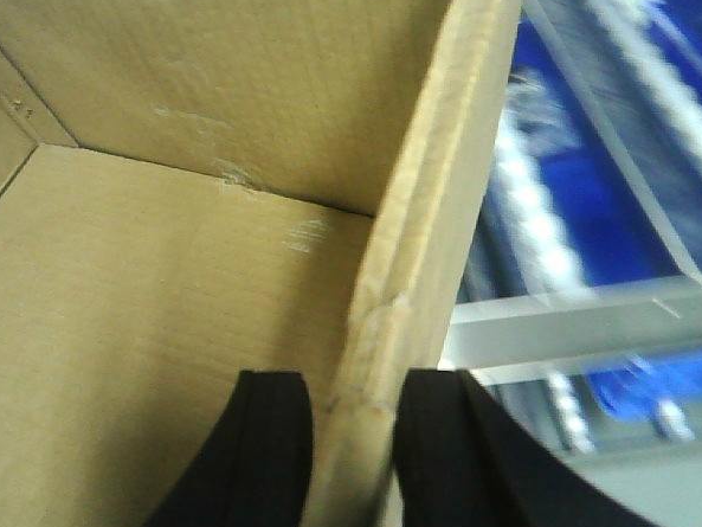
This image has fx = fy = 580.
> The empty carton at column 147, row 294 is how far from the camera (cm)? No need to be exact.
32 cm
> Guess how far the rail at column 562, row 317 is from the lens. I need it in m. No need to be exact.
0.36 m
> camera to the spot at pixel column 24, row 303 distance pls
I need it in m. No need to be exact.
0.33 m
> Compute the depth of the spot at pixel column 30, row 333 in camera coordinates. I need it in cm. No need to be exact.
32 cm
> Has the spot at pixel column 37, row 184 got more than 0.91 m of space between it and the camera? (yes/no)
no
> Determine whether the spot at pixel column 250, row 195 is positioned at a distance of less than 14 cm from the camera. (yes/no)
no
